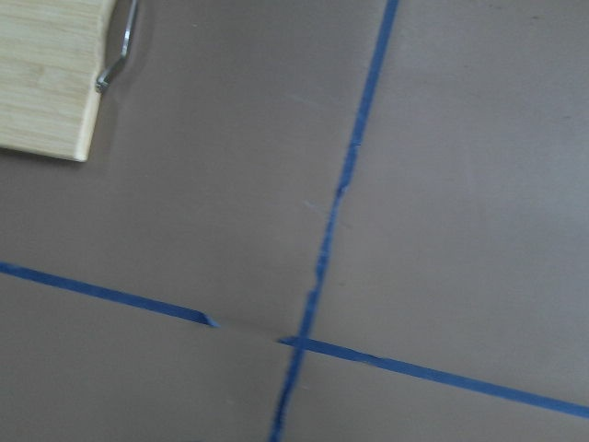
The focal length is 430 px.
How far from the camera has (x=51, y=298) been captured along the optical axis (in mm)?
373

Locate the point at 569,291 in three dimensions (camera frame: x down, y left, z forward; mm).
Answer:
(62, -236, 365)

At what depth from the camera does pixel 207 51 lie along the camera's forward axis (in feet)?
1.229

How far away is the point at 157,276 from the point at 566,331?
0.356m

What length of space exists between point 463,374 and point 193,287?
0.801 feet

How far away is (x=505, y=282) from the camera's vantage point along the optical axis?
36.7 cm

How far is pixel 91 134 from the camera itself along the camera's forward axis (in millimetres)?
374

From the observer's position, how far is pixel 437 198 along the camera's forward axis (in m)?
0.369

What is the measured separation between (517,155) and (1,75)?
0.449 metres

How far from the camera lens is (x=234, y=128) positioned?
0.373 metres

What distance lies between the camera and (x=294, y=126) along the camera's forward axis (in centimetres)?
37.2

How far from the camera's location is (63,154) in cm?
36.0

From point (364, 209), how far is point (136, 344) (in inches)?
9.09

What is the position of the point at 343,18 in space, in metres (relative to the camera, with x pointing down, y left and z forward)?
(-0.176, -0.042, 0.373)

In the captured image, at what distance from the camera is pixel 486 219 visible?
1.207 ft

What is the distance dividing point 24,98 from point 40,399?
0.261m

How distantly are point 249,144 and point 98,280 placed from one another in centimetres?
17.8

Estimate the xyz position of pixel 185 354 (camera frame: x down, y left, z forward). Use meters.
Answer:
(0.118, 0.096, 0.370)
